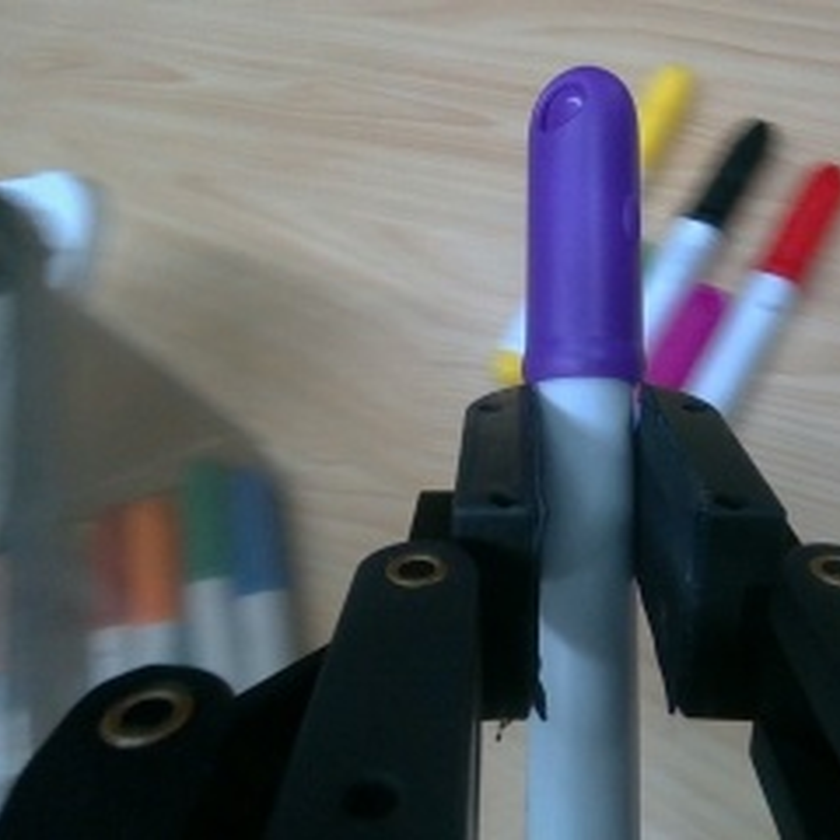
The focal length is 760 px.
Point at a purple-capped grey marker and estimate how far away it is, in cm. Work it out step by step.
Location: (586, 134)
Endpoints: (530, 225), (638, 225)
Size in the image = 638 - 530 = 108 px
True size ~ 1.6 cm
Depth = focal length * true size / size in the image = 760 * 1.6 / 108 = 11.3 cm
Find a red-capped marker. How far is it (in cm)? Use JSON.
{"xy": [729, 362], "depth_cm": 23.3}
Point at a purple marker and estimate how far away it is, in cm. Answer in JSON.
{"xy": [586, 358], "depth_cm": 10.2}
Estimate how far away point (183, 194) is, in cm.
35.0
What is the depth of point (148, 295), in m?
0.335
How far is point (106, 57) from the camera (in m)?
0.404
